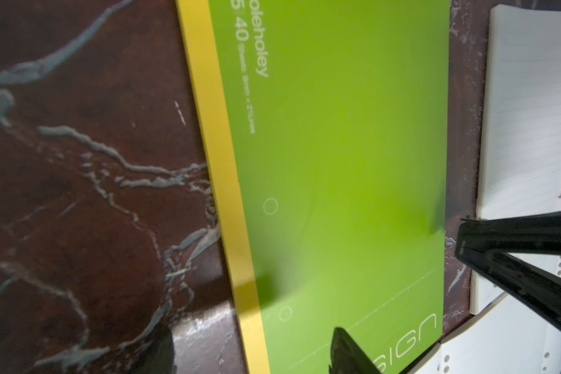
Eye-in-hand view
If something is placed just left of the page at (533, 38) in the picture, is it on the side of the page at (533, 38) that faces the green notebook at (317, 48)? yes
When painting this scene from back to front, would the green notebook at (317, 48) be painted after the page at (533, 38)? yes
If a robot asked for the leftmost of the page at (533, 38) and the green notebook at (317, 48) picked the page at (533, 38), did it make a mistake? yes
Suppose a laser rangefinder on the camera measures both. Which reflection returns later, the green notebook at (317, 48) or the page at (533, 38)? the page
